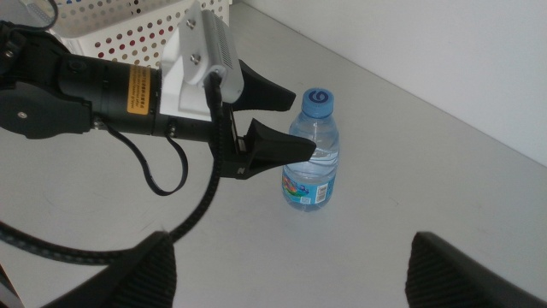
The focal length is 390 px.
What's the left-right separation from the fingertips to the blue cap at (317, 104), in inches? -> 1.4 inches right
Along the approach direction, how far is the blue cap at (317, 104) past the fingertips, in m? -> Roughly 0.265 metres
